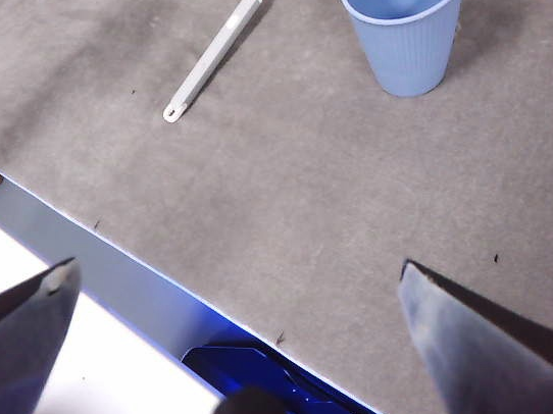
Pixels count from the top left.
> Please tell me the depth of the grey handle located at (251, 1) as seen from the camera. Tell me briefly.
It's about 0.483 m away.
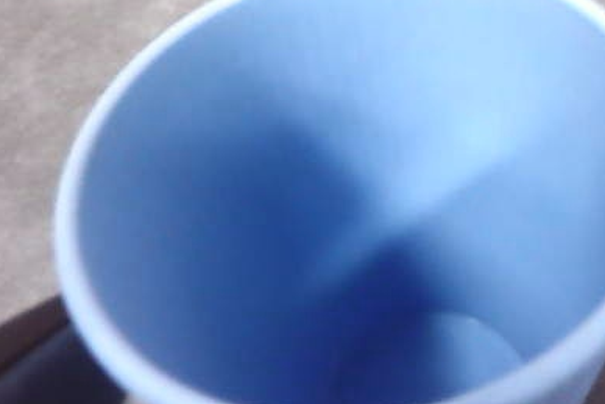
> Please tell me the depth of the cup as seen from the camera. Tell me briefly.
It's about 0.153 m away.
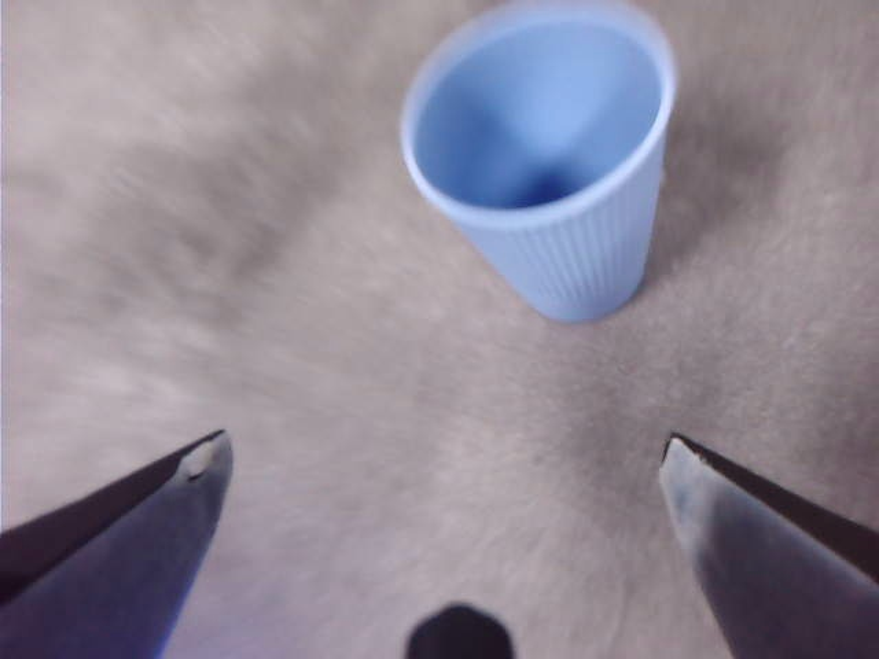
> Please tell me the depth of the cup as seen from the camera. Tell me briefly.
It's about 0.229 m away.
